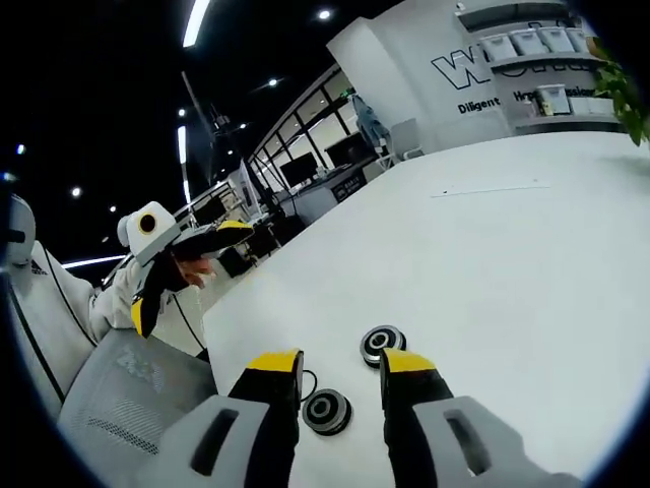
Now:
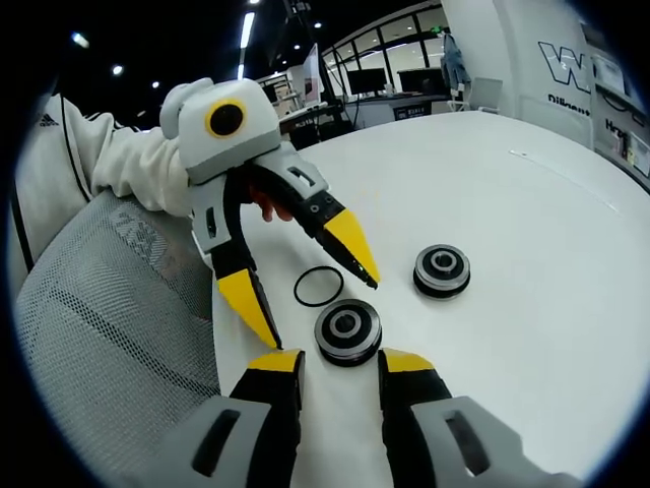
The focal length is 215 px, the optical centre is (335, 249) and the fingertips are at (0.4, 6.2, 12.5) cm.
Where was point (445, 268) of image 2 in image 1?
[381, 345]
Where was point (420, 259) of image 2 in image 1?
[363, 345]
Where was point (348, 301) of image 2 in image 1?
[320, 391]
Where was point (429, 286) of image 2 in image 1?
[374, 362]
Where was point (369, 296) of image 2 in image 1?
[336, 383]
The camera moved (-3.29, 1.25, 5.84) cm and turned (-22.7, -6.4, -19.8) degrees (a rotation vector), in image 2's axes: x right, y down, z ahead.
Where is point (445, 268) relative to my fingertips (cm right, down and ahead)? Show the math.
Match in image 1: (381, 345)
Lens distortion: too large to triangulate
Depth: about 13.3 cm
Right of the camera: about 7.5 cm
Down from the camera: about 1.3 cm
Offset = (right, down, depth) - fingertips = (7.5, 1.3, 13.3) - (0.4, 6.2, 12.5) = (7.1, -4.9, 0.8) cm
Between the fingers? no
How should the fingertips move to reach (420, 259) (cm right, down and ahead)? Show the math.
Match in image 1: (363, 345)
Lens distortion: too large to triangulate
Depth: about 14.8 cm
Right of the camera: about 6.2 cm
Down from the camera: about 0.7 cm
Offset = (right, down, depth) - fingertips = (6.2, 0.7, 14.8) - (0.4, 6.2, 12.5) = (5.8, -5.5, 2.3) cm
Between the fingers? no
